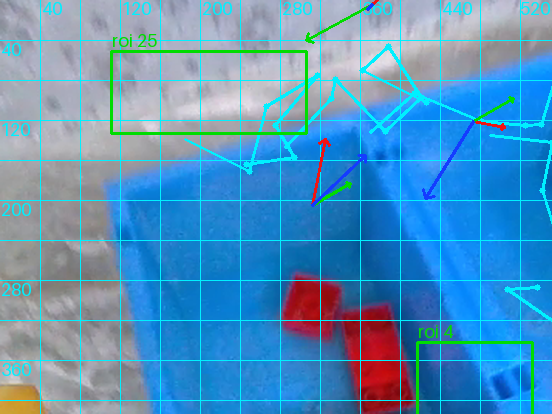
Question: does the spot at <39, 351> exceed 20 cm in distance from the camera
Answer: Yep.

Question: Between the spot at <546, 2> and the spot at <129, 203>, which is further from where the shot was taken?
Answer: The spot at <546, 2>.

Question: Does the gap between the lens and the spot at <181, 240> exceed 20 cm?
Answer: Yep.

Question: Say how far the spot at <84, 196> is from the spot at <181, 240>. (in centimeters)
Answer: 13.6 cm.

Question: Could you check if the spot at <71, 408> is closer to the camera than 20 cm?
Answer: Nope.

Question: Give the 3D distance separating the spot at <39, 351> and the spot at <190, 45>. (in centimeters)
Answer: 25.7 cm.

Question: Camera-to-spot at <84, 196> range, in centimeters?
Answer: 47.0 cm.

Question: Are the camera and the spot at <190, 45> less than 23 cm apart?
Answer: Nope.

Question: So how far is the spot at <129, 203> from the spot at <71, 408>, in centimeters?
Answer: 14.4 cm.

